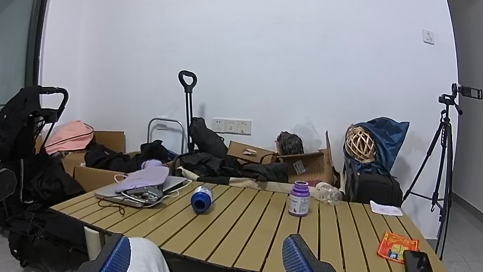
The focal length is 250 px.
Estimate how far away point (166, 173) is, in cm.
94.9
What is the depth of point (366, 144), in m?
1.107
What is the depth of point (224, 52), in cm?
145.6
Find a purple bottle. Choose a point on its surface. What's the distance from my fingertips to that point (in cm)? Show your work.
Where the fingertips would meet: pixel (208, 237), depth ≈ 12.9 cm
Purple bottle: pixel (298, 200), depth ≈ 71.7 cm
Forward = object depth − fingertip depth = 71.7 − 12.9 = 58.8 cm
Right of the fingertips ≈ 27.3 cm
Down from the fingertips ≈ 5.9 cm
Straight-line distance = √(forward² + right² + down²) = √(58.8² + 27.3² + 5.9²) = 65.1 cm
